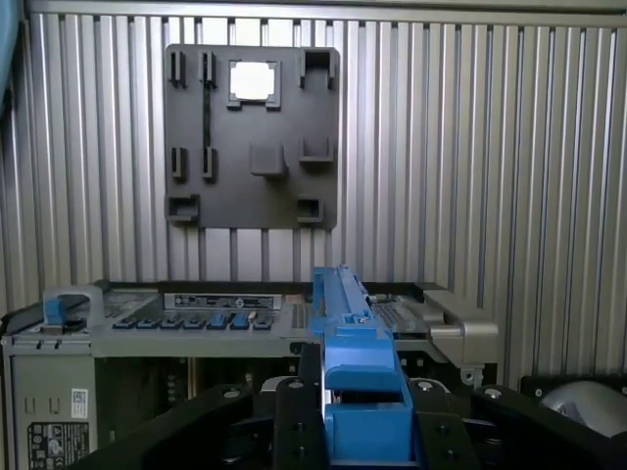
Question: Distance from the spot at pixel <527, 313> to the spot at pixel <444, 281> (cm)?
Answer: Roughly 12.4 centimeters.

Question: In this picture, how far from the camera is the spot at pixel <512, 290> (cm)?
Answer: Roughly 50.2 centimeters.

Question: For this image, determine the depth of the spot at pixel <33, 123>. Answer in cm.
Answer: Roughly 46.1 centimeters.

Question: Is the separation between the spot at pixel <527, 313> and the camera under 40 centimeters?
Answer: No.

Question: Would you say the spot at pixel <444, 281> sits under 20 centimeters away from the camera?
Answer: No.

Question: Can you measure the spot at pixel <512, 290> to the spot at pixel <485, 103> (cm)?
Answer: Roughly 24.3 centimeters.

